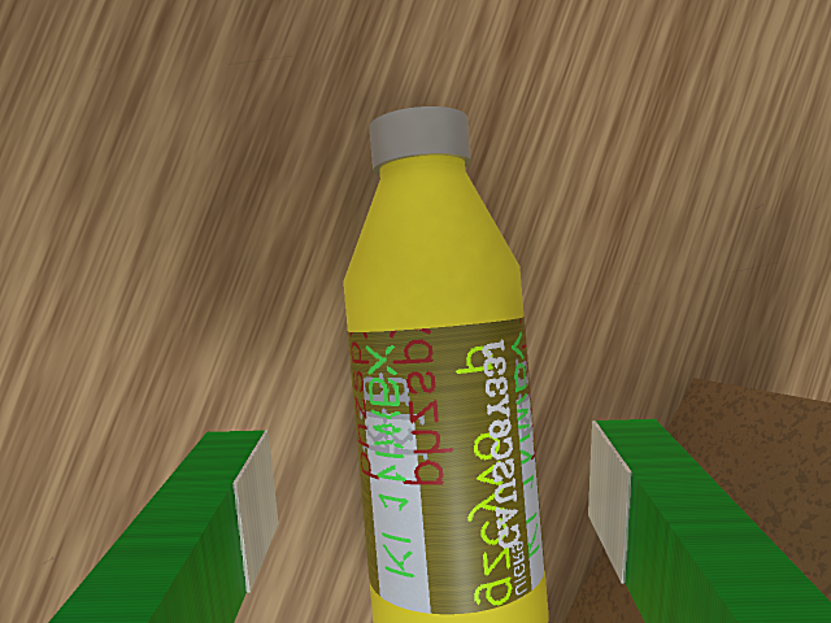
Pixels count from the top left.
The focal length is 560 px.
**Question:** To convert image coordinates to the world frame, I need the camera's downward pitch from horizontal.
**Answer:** around 81°

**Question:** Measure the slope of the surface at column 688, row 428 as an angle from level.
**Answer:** around 90°

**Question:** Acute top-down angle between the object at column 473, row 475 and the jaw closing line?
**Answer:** around 87°

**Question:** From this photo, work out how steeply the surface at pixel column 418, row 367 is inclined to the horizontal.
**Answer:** around 23°

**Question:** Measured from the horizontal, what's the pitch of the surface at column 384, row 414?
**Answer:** around 47°

